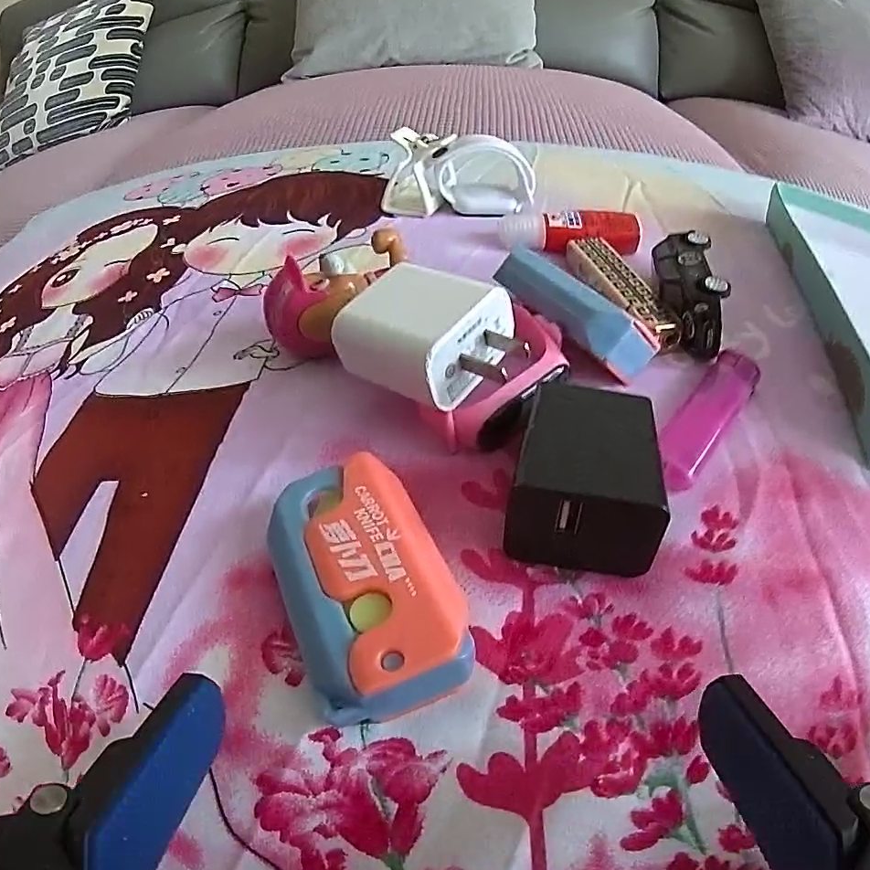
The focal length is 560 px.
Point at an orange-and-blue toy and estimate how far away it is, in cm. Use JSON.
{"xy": [372, 598], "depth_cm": 13.0}
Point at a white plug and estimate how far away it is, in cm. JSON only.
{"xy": [423, 334], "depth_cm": 15.5}
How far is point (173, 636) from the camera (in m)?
0.141
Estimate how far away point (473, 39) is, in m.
0.624
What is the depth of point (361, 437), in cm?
18.8
